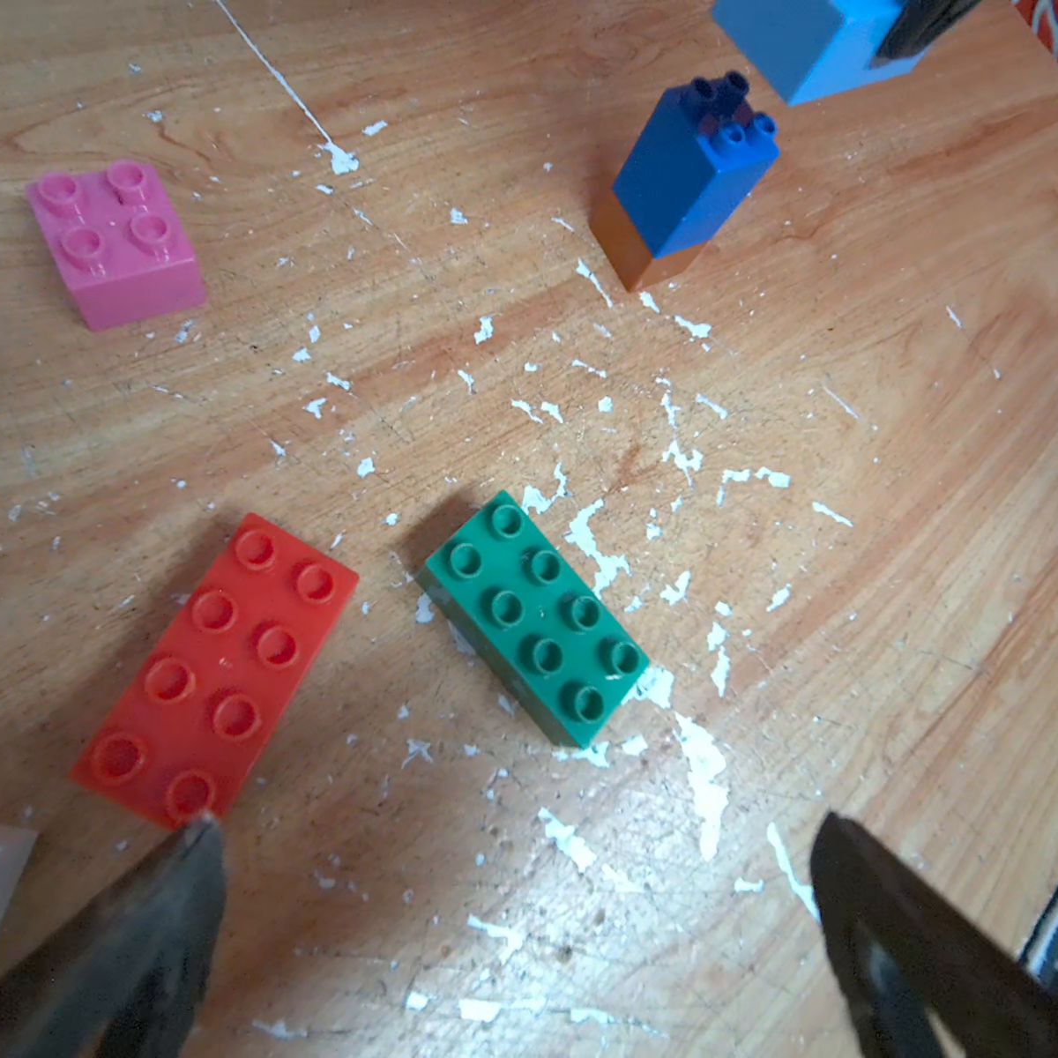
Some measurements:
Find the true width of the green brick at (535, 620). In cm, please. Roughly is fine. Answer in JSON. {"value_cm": 3}
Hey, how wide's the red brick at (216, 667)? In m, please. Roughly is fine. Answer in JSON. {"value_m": 0.03}
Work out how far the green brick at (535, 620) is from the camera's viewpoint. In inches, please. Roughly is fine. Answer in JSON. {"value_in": 6}
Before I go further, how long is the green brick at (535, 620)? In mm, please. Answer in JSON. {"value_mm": 62}
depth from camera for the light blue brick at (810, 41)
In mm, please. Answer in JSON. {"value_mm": 136}
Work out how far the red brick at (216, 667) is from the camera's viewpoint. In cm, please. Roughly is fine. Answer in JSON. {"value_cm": 14}
